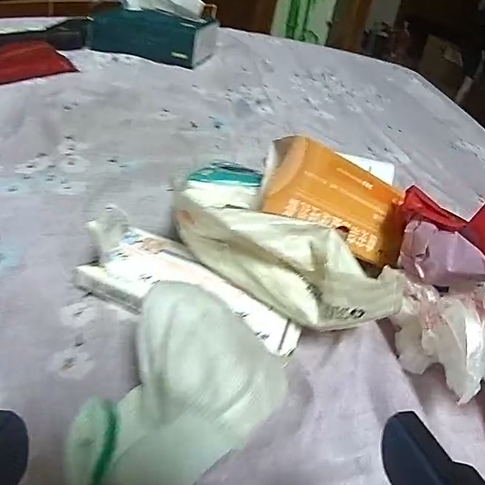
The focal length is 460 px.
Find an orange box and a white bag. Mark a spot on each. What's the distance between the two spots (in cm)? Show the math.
Orange box: at (310, 180), depth ≈ 22.6 cm
White bag: at (298, 265), depth ≈ 20.8 cm
Offset in the image plane ≈ 4.5 cm
Depth offset = 22.6 - 20.8 = 1.8 cm
Distance = sqrt(offset in the image plane^2 + depth offset^2) = sqrt(4.5^2 + 1.8^2) = 4.8 cm
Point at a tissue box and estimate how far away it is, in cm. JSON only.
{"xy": [152, 34], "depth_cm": 49.7}
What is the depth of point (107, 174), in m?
0.316
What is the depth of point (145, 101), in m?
0.419
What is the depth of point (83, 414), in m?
0.161
